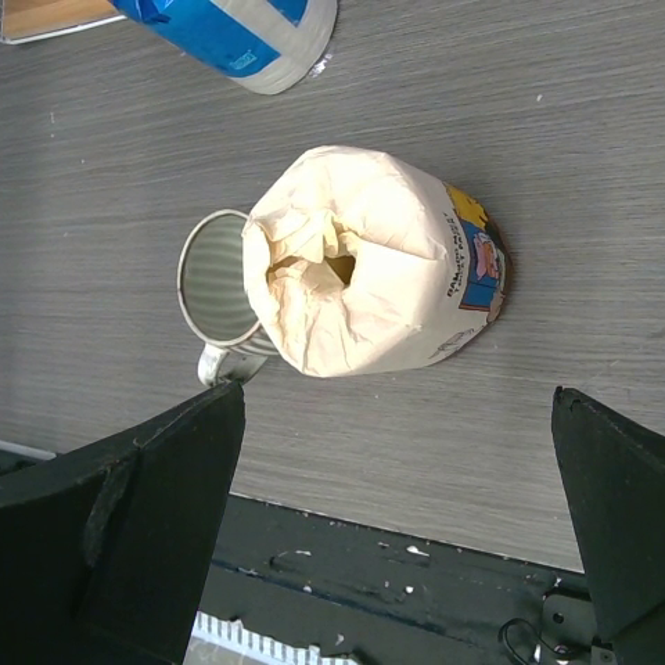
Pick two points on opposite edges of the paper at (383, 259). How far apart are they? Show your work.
Physical size ~ 14.5 cm
Edges: (244, 264), (505, 255)
Size in the image = sqrt((505 - 244)**2 + (264 - 255)**2) = 261 px
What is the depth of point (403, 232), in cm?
24.3
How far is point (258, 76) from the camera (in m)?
0.393
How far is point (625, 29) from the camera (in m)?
0.310
